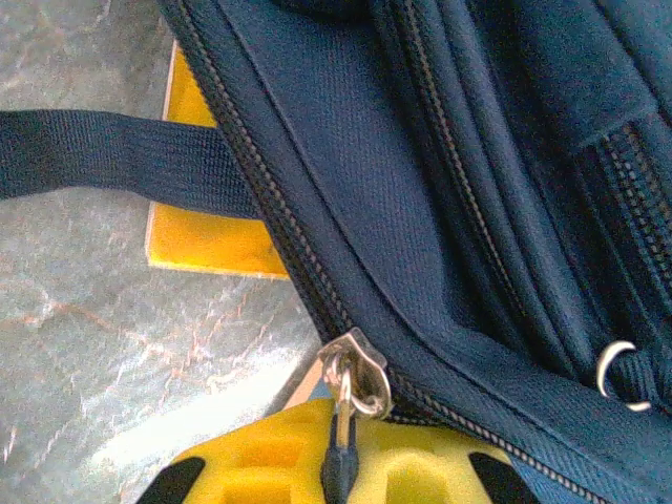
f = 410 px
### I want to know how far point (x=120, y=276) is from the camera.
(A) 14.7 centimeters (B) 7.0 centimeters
A

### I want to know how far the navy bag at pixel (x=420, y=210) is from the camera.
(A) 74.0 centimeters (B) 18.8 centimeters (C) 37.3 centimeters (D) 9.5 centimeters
D

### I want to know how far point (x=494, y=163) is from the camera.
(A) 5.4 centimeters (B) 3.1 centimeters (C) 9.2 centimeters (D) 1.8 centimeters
C

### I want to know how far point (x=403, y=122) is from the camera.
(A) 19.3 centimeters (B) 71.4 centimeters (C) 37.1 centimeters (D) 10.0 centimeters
D

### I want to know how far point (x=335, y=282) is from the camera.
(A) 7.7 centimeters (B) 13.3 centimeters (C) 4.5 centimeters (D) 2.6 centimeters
A

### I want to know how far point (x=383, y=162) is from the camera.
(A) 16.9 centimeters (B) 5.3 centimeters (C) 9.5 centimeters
C

